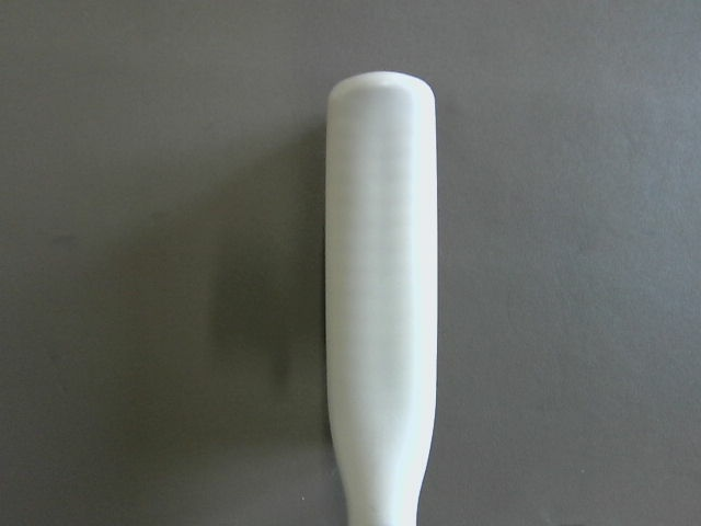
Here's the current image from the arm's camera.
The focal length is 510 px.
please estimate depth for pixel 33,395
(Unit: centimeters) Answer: Roughly 24.7 centimeters
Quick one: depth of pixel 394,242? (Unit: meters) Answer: Roughly 0.182 meters
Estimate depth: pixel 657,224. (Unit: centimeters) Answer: Roughly 22.9 centimeters
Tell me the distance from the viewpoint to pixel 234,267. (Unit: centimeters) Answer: Roughly 24.2 centimeters
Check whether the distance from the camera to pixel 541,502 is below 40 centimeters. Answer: Yes
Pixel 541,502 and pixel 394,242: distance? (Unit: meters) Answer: Roughly 0.144 meters
